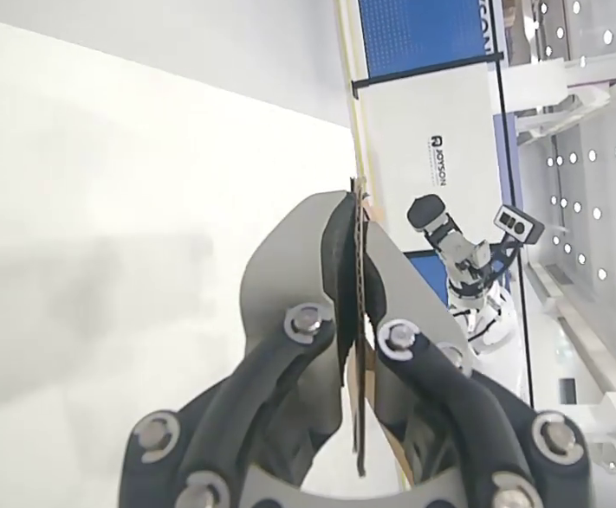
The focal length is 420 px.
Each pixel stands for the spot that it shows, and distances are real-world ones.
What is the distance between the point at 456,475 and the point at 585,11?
24.165 ft

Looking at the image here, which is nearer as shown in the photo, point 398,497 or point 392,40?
point 398,497

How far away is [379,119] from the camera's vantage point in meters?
3.28

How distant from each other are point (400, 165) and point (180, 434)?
336.8 centimetres

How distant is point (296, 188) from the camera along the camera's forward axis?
1.958 ft

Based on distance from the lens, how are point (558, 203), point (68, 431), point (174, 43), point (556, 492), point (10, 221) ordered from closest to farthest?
point (556, 492) < point (10, 221) < point (68, 431) < point (174, 43) < point (558, 203)

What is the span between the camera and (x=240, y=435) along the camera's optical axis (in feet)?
0.23

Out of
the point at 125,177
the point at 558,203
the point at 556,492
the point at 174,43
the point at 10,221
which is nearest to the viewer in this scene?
the point at 556,492

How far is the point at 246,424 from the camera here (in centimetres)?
7.3

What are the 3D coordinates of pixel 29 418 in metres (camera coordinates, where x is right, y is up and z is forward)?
(-0.147, -0.087, 0.235)

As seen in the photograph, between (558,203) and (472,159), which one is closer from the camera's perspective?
(472,159)

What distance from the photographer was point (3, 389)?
0.22m

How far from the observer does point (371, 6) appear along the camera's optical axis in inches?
122.93

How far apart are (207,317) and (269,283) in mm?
299

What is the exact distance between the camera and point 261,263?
0.362 feet

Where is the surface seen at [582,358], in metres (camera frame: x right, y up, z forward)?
(4.166, -1.619, 5.879)

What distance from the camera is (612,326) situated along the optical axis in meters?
5.96

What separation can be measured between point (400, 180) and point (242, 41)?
6.242 feet

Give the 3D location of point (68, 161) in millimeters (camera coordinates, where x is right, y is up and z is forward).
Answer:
(-146, 57, 264)

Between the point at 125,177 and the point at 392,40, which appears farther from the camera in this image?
the point at 392,40

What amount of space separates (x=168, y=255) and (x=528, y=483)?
0.32 meters

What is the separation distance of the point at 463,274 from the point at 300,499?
562 mm

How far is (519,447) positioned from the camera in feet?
0.21
